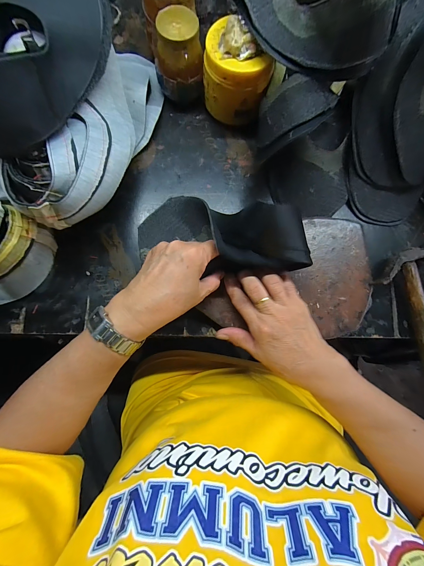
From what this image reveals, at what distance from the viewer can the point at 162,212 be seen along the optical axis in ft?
1.135

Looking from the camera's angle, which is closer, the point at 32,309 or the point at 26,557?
the point at 26,557

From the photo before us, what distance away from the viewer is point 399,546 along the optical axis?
0.163 meters

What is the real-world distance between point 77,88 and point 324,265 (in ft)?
1.219

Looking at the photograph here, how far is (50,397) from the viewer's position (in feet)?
0.756

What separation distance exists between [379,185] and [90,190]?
39.8 cm

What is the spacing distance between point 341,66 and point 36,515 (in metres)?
0.483

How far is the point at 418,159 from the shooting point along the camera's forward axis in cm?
33.8

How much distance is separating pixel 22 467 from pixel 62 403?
0.171 feet

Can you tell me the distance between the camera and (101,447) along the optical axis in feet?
1.557

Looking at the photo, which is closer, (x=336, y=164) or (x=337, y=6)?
(x=337, y=6)

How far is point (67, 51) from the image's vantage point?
255 mm

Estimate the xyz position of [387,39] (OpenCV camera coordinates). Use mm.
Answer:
(166, -230, 231)

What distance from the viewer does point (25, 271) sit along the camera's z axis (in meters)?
0.301

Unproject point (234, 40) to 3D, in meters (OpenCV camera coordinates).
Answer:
(0.028, -0.292, 0.294)

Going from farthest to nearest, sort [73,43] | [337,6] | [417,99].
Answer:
[417,99]
[73,43]
[337,6]

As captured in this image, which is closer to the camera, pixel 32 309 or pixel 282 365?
pixel 282 365

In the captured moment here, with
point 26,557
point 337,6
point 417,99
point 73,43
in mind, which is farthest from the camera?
point 417,99

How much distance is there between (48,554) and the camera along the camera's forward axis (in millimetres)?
171

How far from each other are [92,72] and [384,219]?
0.439 meters

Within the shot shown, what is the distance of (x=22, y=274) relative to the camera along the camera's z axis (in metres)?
0.302

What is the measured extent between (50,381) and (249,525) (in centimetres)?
20.7

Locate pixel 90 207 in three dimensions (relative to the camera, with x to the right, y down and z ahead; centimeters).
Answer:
(-14.3, -8.9, 28.8)
